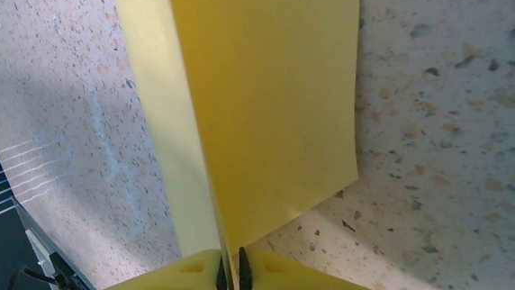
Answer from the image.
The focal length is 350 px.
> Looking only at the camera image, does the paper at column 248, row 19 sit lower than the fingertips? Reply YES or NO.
NO
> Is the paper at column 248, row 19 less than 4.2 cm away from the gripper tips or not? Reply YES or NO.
NO
